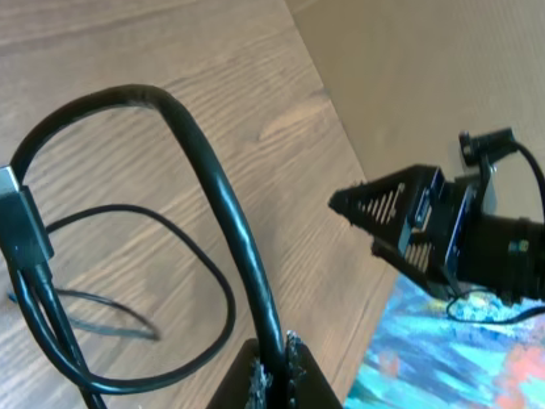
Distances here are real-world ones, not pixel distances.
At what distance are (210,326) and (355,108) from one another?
51.0 centimetres

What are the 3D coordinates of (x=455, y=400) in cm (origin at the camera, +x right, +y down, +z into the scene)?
(49.2, 52.6, 112.5)

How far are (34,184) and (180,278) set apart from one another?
0.590 feet

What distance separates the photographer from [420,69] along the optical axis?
28.37 inches

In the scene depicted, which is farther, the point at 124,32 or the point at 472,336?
the point at 472,336

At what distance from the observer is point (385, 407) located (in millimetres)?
1287

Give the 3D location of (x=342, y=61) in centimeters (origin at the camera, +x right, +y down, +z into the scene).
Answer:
(12.8, -26.2, 78.2)

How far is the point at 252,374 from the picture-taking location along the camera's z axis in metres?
0.075

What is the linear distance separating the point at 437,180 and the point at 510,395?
3.209 ft

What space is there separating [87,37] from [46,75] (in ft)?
0.230

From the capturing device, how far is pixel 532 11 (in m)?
0.605

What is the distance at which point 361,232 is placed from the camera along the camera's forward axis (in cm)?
82.4

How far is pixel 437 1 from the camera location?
2.155 ft

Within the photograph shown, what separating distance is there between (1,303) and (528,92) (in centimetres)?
74.3

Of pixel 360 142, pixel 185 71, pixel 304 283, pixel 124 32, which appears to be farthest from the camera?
pixel 360 142

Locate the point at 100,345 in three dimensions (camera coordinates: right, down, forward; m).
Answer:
(-0.162, 0.132, 0.402)

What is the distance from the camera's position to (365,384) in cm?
128.4

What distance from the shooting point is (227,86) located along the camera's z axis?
2.008 feet

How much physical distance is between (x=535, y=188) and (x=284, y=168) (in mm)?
440

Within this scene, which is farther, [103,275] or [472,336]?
[472,336]

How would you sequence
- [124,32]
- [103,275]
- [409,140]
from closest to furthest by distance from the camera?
[103,275]
[124,32]
[409,140]

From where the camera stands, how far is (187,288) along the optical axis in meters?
0.490

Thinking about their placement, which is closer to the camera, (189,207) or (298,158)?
(189,207)
